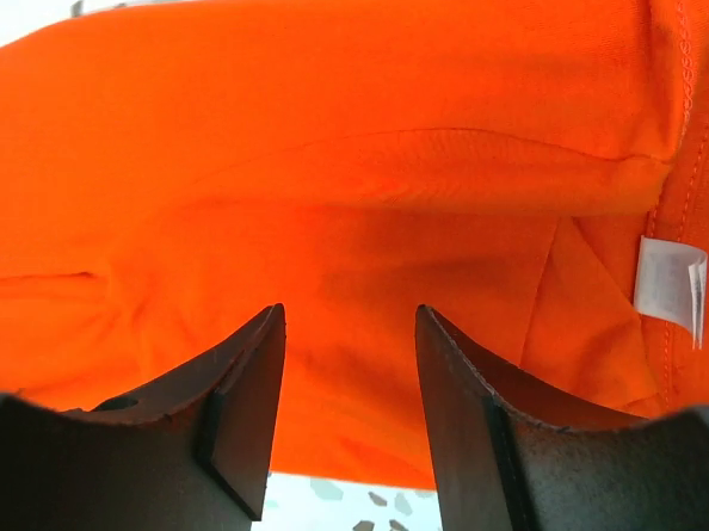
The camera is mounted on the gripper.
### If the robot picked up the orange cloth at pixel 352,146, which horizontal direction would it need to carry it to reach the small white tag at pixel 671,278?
right

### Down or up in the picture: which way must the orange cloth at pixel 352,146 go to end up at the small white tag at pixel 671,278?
down

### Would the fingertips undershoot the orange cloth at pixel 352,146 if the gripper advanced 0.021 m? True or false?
true

